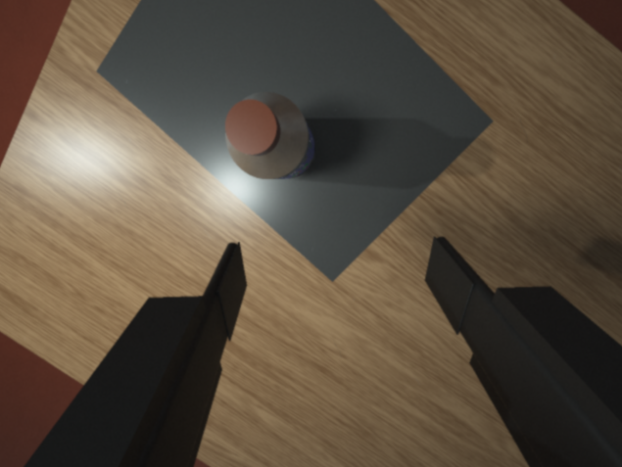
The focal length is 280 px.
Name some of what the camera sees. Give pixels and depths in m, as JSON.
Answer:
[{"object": "bottle", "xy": [263, 135], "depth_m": 0.160}]

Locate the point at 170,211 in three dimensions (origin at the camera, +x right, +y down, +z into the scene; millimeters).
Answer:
(-154, -24, 307)

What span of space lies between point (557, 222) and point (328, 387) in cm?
30.4

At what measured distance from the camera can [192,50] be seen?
0.273 meters

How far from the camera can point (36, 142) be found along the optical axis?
30.3 cm

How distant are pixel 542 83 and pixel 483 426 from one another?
374mm

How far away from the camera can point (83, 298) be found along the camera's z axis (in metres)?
0.337

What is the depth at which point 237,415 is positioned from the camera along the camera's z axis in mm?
354

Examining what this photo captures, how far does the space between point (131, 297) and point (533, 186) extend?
451 mm

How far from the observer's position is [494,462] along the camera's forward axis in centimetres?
34.0

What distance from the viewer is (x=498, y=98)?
0.858ft

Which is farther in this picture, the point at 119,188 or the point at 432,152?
the point at 119,188

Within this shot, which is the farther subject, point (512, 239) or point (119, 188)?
point (119, 188)

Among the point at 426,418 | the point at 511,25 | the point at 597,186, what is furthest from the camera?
the point at 426,418

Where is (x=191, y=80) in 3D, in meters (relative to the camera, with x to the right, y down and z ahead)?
(-0.119, -0.152, 0.278)

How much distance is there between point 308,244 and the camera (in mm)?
303

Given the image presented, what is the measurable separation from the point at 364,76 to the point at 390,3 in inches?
2.52

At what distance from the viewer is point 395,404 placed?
1.097 ft
